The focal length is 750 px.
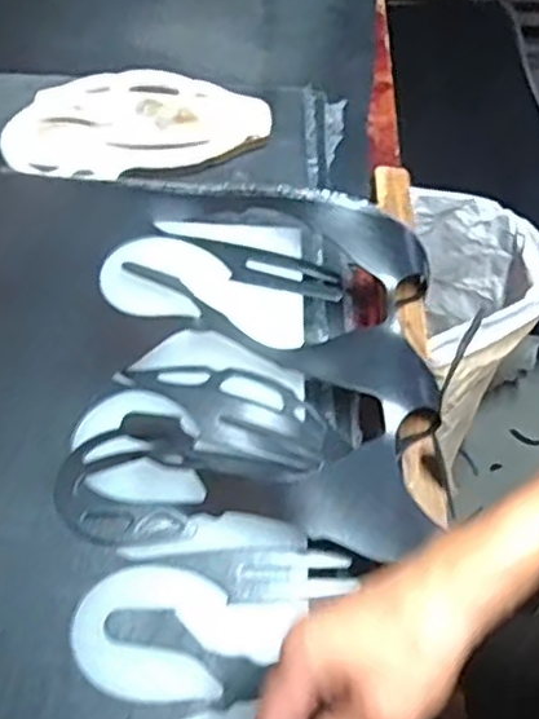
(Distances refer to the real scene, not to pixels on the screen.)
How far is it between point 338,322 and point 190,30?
0.39 metres

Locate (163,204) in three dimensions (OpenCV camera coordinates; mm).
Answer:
(-93, -132, 677)

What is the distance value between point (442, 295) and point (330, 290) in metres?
0.73

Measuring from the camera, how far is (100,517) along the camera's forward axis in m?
0.51

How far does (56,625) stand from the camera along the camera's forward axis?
472 millimetres

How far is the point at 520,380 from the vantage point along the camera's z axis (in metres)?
1.59

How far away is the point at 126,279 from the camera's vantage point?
24.08 inches

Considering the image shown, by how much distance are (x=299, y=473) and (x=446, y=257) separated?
79.5 cm

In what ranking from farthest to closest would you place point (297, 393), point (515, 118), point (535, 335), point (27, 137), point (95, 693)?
point (515, 118) → point (535, 335) → point (27, 137) → point (297, 393) → point (95, 693)

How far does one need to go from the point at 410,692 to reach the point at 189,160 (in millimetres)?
537

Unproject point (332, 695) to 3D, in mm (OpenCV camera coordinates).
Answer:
(30, 159, 339)

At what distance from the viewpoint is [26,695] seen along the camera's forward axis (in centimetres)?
44.5

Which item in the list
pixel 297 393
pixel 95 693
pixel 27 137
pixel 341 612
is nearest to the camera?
pixel 341 612

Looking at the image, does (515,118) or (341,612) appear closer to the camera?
(341,612)

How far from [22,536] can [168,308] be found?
0.20m

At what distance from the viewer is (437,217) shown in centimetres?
119.9

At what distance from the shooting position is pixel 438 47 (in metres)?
1.76

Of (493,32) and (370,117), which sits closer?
(370,117)

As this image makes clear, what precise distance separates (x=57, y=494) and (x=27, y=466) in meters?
0.03

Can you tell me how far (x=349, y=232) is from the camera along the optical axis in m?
0.63

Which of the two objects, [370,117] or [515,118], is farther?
[515,118]

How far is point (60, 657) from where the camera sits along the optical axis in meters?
0.46

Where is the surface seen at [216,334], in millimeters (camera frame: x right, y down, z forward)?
(-41, -18, 577)
